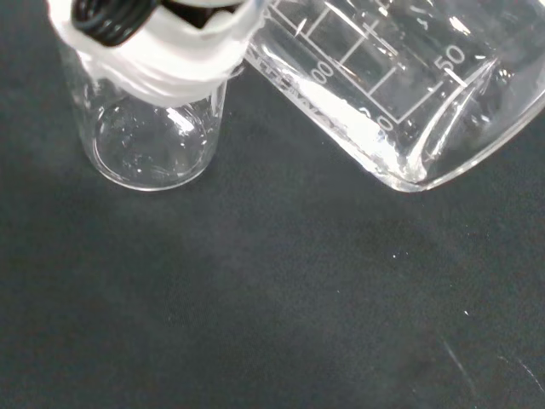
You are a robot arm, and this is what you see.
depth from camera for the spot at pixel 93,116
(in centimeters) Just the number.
20.7
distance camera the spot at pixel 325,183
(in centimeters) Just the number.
26.8
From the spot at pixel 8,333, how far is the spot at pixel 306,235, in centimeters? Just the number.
13.3
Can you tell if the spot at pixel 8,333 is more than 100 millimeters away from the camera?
Yes
